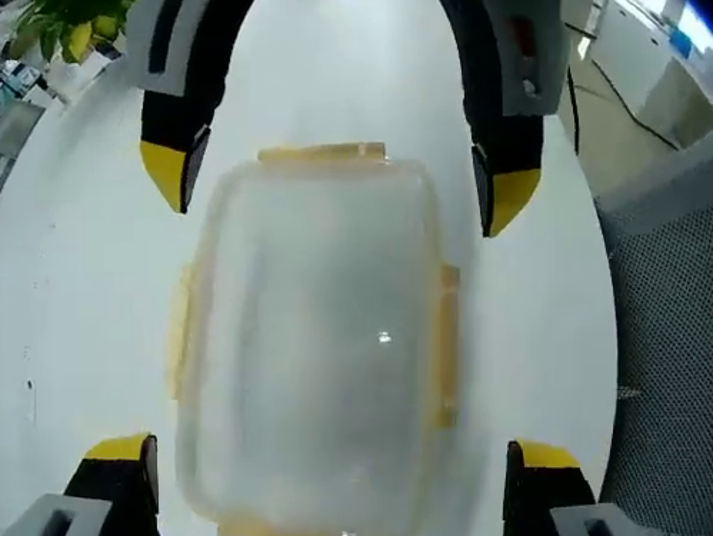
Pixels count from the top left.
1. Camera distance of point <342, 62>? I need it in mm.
269
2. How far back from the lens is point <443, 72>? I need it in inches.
10.0
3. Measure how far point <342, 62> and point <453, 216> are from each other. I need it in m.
0.212
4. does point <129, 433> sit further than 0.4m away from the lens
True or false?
False
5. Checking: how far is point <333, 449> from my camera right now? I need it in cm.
15.5
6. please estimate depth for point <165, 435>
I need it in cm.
16.1
